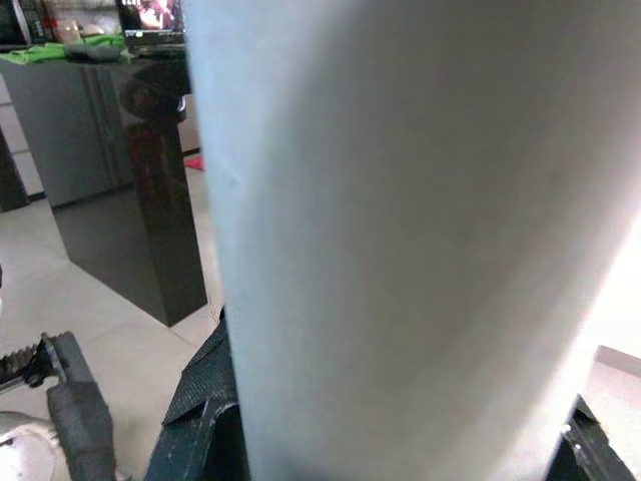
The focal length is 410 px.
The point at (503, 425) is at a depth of 6.0 cm.
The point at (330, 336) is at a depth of 5.2 cm.
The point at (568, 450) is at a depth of 6.3 cm.
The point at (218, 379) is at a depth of 6.8 cm.
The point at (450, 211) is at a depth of 4.4 cm.
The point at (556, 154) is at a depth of 4.4 cm.
